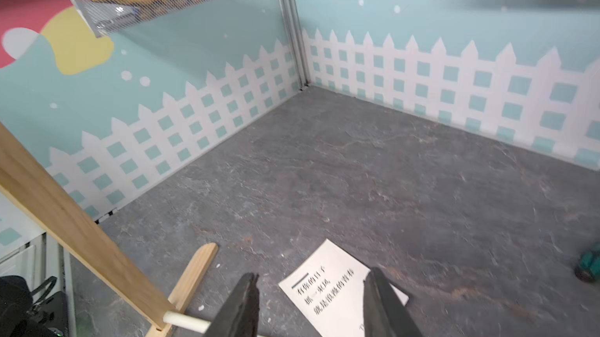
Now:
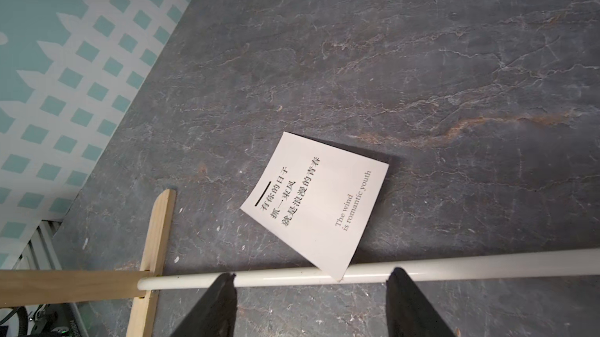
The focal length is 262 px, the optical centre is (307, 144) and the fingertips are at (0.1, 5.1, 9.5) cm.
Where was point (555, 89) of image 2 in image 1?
[526, 292]
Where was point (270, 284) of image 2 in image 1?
out of view
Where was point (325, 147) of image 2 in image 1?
[360, 265]
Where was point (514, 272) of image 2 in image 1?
out of view
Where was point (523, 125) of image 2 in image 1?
[503, 308]
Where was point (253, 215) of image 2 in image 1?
[289, 294]
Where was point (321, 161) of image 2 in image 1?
[354, 274]
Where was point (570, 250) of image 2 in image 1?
out of view
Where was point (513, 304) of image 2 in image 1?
out of view
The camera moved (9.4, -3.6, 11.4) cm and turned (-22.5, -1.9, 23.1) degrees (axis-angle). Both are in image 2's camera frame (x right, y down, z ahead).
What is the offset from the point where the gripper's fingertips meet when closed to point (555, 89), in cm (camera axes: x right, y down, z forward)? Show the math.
In image 1: (526, 292)
Lens distortion: small, but non-square pixels can throw off triangulation
Depth ≈ 20.9 cm
Right of the camera ≈ 19.8 cm
Down from the camera ≈ -4.1 cm
From the fingertips = (right, down, depth) - fingertips = (19.8, -4.1, 20.9) - (0.1, 5.1, 9.5) = (19.7, -9.2, 11.4) cm
Between the fingers? no
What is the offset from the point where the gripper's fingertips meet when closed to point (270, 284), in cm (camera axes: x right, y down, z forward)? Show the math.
In image 1: out of view, so can't triangulate
Depth ≈ 24.3 cm
Right of the camera ≈ -3.4 cm
Down from the camera ≈ 12.2 cm
From the fingertips = (right, down, depth) - fingertips = (-3.4, 12.2, 24.3) - (0.1, 5.1, 9.5) = (-3.5, 7.1, 14.8) cm
Between the fingers? no
